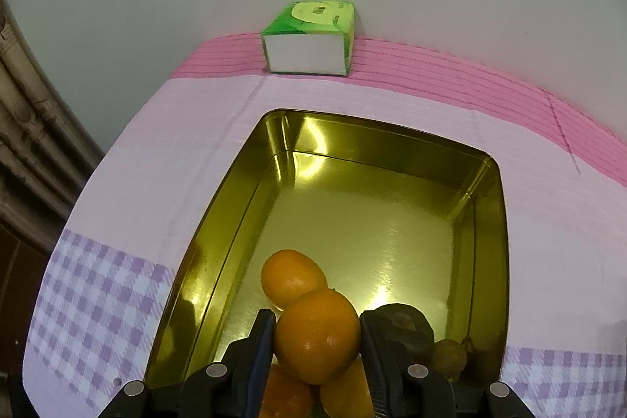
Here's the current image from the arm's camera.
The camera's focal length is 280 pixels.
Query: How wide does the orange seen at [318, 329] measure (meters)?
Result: Roughly 0.033 m.
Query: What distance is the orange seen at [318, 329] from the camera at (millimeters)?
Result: Roughly 99 mm.
